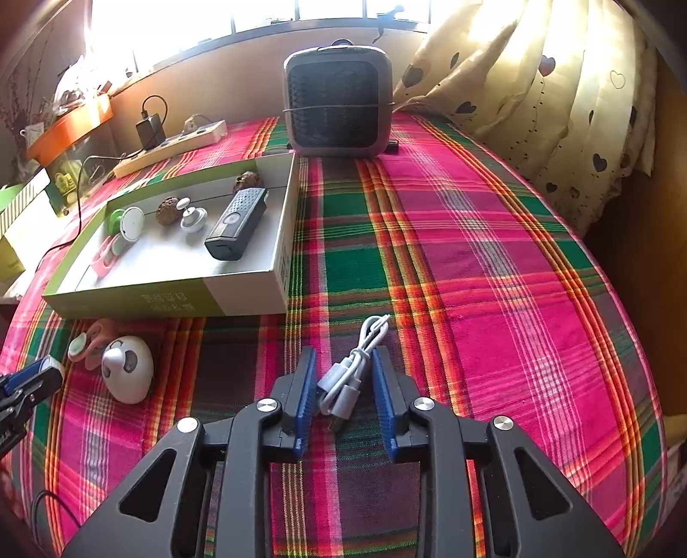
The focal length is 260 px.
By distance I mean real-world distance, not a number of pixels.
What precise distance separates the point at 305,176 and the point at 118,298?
206 mm

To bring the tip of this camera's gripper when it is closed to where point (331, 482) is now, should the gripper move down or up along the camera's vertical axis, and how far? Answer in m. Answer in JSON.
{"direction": "down", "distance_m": 0.048}

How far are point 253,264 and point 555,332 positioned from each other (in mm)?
210

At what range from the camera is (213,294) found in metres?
0.13

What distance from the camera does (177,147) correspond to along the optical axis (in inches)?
14.21

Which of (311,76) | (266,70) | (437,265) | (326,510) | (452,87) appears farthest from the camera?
(266,70)

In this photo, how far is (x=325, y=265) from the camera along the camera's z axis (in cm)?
17.2

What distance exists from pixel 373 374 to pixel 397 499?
6.0cm

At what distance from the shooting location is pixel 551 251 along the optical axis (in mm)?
177

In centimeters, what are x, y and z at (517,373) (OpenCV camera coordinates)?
(9.7, 4.7, 11.7)

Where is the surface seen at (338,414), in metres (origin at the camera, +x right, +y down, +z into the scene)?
(-0.001, 0.055, 0.106)

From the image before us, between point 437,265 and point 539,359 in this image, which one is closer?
point 539,359

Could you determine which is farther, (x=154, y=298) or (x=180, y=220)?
(x=180, y=220)

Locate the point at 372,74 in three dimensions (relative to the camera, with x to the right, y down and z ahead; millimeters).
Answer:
(30, -208, 194)

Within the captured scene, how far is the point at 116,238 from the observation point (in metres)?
0.19

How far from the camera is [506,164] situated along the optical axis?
0.29 metres

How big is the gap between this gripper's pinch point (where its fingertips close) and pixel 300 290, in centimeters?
5.3

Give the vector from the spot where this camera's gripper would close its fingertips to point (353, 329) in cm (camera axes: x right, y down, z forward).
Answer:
(0.5, -1.5, 1.3)

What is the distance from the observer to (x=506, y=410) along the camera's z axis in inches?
4.14

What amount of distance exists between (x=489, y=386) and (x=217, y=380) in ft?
0.47

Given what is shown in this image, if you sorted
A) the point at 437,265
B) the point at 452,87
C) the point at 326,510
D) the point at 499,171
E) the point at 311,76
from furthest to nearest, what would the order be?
the point at 452,87, the point at 499,171, the point at 311,76, the point at 437,265, the point at 326,510

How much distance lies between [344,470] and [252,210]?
6.75 inches

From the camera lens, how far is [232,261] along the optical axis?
0.18 metres

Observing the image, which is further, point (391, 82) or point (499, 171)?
point (499, 171)

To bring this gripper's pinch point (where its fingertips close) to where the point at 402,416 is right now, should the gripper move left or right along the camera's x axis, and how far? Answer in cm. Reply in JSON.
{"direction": "right", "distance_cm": 1.8}

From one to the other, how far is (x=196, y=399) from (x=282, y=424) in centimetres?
7.5

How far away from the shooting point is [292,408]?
77 millimetres
